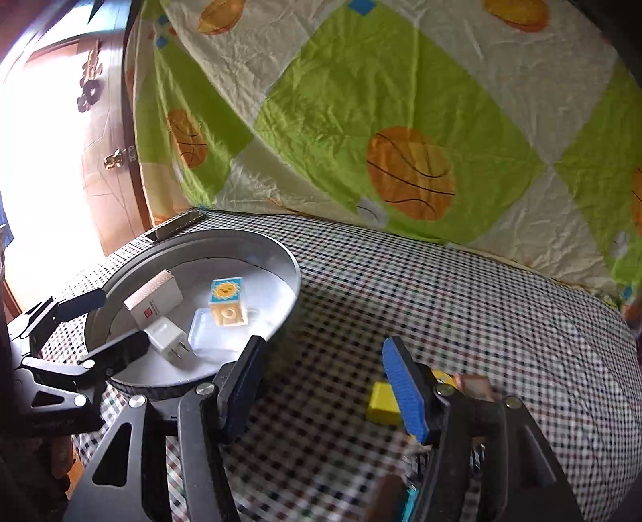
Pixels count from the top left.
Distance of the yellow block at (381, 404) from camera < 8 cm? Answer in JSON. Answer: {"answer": false}
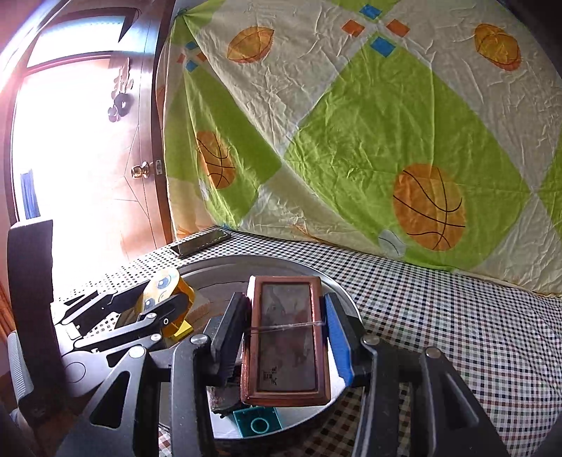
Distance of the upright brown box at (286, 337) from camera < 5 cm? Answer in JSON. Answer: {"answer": false}
